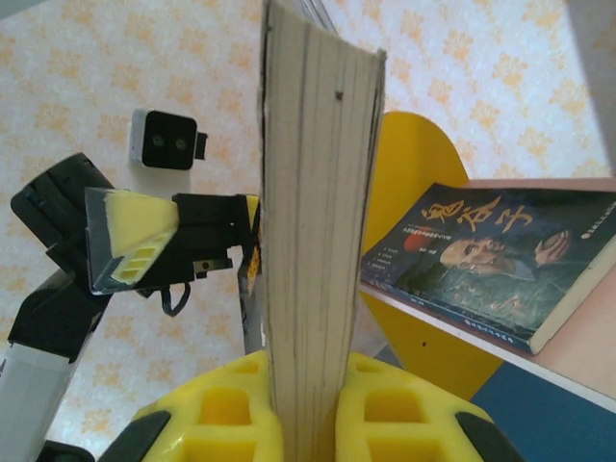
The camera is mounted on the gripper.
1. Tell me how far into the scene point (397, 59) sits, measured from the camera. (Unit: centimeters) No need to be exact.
roughly 71 cm
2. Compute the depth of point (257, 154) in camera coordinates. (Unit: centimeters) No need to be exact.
roughly 79 cm
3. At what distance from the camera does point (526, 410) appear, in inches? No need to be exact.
roughly 18 in
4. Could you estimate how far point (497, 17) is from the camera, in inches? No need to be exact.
roughly 20 in
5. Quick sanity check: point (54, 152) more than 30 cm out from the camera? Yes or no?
yes
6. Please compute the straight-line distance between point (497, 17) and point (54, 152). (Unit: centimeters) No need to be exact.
roughly 73 cm
